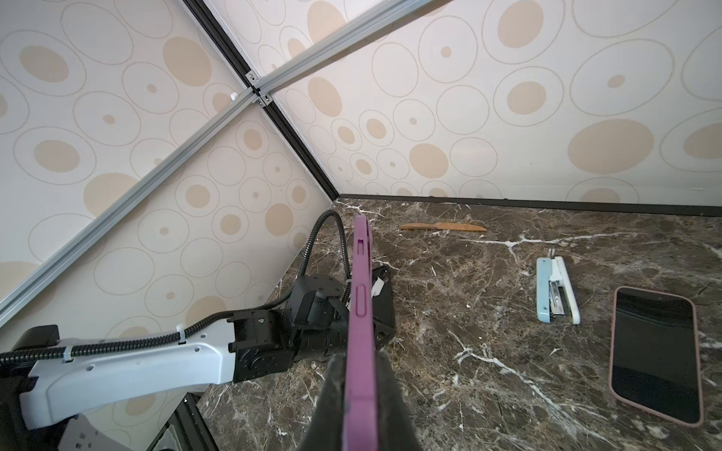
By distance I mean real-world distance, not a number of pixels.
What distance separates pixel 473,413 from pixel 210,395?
643 mm
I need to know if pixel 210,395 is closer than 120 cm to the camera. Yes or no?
yes
